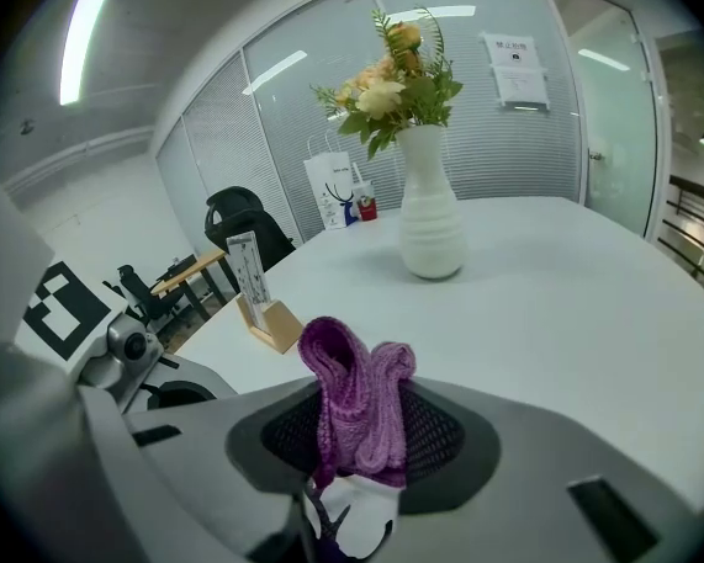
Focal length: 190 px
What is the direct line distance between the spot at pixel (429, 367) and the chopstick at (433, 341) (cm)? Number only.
Chopstick not visible.

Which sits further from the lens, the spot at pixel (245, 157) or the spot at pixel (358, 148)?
spot at pixel (245, 157)

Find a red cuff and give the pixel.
Can't see any red cuff.

